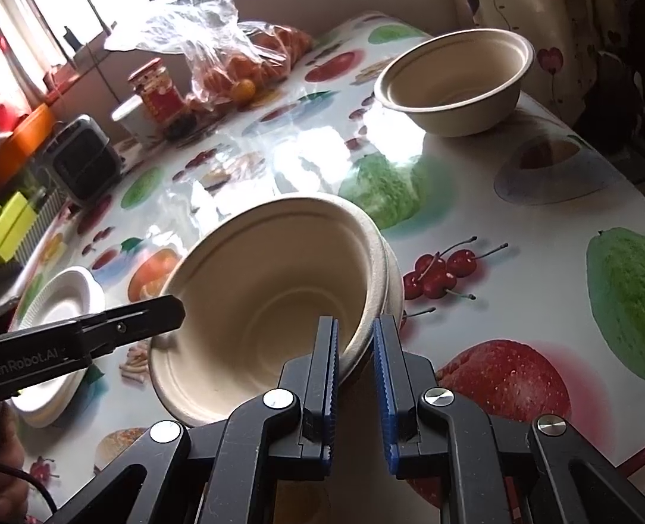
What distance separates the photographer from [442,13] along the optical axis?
0.63m

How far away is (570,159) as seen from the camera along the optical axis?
19.9cm

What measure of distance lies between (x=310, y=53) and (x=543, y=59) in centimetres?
38.8

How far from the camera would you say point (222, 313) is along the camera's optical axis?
20.6cm

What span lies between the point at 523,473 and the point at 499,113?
228 mm

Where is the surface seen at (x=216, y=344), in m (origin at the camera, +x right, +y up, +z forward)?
(-0.060, -0.046, 0.196)

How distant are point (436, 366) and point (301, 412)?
108 millimetres

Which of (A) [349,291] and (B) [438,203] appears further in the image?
(B) [438,203]

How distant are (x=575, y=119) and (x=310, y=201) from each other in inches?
19.45

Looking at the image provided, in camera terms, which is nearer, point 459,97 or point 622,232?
point 622,232

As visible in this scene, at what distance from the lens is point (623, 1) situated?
445 mm

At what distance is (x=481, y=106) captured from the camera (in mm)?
203

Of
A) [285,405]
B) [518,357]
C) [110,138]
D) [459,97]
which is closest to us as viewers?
[285,405]

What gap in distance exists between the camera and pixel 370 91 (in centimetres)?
37.5

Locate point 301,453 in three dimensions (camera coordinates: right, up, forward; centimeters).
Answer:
(-0.5, -4.1, 7.0)

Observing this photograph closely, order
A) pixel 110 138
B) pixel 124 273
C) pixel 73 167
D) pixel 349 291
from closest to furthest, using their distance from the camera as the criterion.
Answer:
1. pixel 349 291
2. pixel 124 273
3. pixel 73 167
4. pixel 110 138

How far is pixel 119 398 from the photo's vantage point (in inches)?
9.52

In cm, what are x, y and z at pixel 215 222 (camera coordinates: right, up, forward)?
(-10.0, 3.5, 33.1)

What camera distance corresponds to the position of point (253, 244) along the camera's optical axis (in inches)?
8.18

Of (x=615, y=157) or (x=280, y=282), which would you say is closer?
(x=280, y=282)

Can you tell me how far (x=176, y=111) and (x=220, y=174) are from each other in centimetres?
22.7

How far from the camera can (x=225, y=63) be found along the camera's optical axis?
1.614 ft
